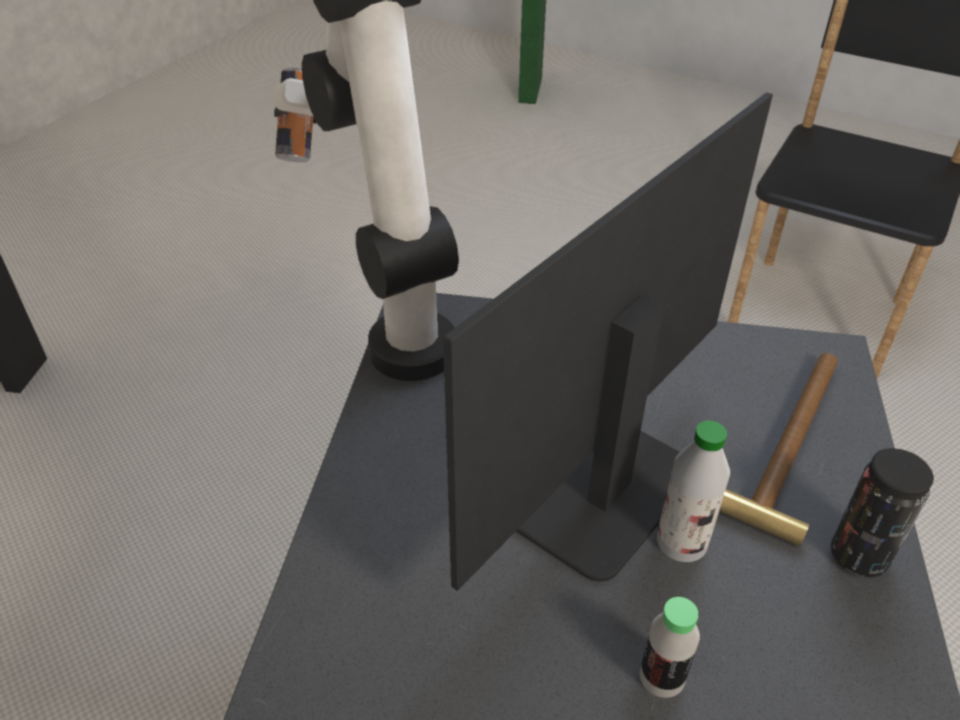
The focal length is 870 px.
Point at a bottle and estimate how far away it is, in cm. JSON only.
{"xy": [670, 648], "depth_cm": 78.8}
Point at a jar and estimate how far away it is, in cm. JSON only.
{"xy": [881, 512], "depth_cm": 87.1}
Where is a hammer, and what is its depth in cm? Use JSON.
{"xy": [782, 464], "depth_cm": 103.0}
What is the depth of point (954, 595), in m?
1.800
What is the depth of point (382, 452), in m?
1.075
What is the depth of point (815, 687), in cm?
85.1
